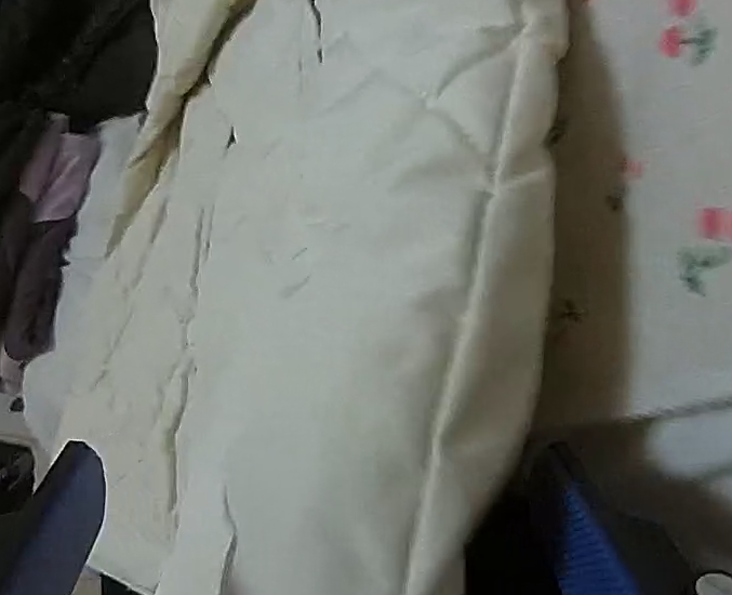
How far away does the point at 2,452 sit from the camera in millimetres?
628

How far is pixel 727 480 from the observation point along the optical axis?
0.113 metres

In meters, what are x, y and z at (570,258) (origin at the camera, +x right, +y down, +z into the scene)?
(0.047, -0.009, 0.148)

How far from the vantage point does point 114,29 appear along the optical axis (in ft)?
2.758

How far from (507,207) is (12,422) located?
1232 millimetres

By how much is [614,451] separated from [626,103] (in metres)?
0.076

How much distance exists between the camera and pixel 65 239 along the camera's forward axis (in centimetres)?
84.5

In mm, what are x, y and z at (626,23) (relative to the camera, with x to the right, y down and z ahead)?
(62, -63, 139)

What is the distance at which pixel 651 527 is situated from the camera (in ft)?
0.309

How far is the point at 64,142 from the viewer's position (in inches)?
34.06

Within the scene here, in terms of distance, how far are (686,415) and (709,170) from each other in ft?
0.154

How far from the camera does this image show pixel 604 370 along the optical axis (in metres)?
0.134

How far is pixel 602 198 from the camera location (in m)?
0.141

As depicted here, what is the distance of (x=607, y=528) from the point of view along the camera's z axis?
0.094 meters

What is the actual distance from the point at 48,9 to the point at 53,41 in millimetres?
54

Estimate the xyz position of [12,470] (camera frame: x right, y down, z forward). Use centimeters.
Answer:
(-36.0, 18.1, 60.0)
